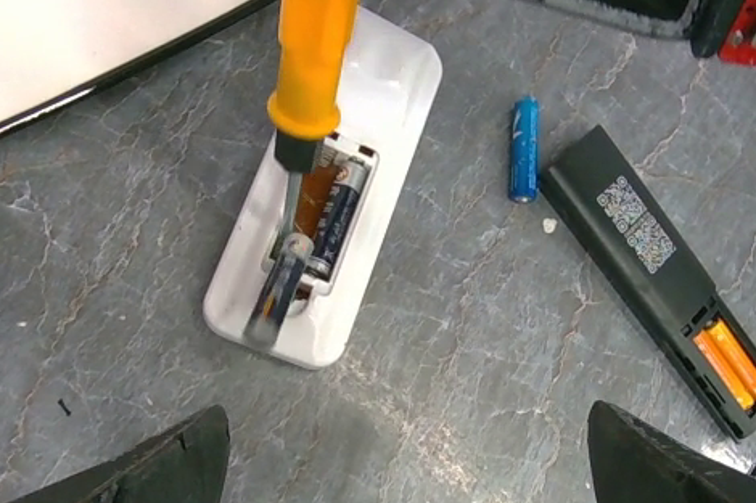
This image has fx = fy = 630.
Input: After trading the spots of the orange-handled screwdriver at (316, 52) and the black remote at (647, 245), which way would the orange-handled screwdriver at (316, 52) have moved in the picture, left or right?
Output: Right.
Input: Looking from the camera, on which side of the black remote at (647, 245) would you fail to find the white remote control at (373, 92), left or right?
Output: Right.
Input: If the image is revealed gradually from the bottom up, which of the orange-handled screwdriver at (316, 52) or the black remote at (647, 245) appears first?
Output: The black remote.
